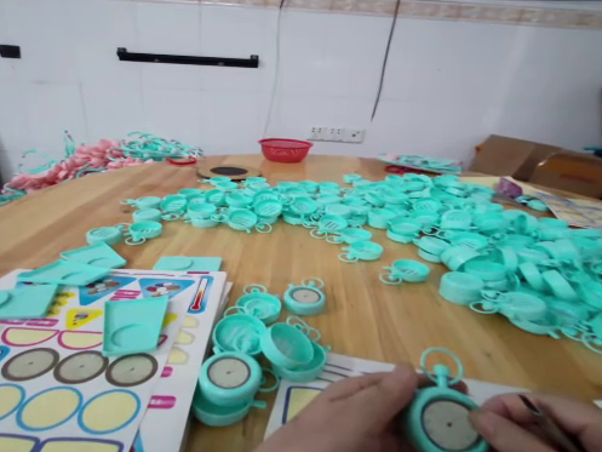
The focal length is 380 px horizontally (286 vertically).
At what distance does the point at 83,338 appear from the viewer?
1.066ft

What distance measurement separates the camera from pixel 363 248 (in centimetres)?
57.8

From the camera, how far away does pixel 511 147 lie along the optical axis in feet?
5.185

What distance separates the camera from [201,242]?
22.60 inches

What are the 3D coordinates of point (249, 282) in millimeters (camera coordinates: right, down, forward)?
(-66, 91, 475)

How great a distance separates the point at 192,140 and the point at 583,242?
1.420m

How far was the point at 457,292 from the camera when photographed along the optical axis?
47.8 centimetres

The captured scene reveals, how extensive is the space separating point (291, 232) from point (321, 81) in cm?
120.2

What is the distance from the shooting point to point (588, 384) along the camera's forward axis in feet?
1.244

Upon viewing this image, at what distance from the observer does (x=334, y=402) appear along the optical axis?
0.218 metres

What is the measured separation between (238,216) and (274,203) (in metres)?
0.079

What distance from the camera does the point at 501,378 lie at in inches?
14.83

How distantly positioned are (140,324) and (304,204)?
0.422 meters

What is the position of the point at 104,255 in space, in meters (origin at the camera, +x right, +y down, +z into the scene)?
(-0.260, 0.050, 0.490)

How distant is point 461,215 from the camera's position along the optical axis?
659mm

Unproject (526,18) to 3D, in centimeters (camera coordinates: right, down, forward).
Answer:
(87.8, -107.8, 146.0)
